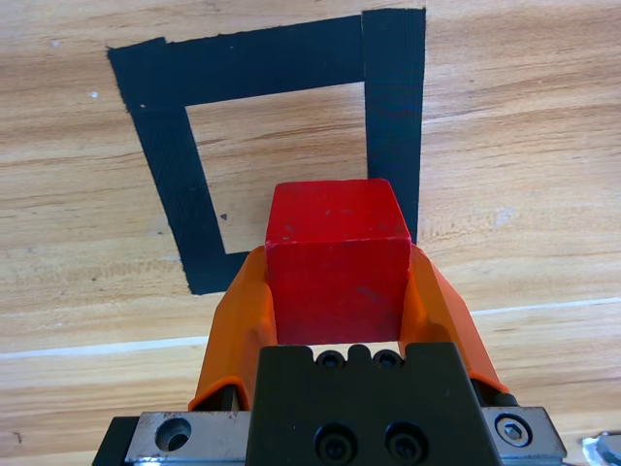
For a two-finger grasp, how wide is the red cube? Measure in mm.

39

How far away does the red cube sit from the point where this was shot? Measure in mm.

104

